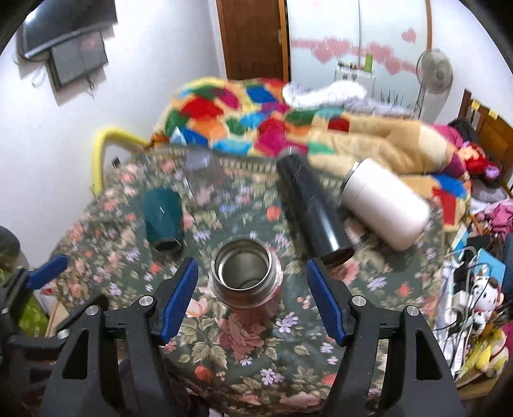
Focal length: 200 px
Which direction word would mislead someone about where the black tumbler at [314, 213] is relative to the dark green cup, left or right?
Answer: left
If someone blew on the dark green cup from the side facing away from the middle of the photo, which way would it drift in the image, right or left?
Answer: right
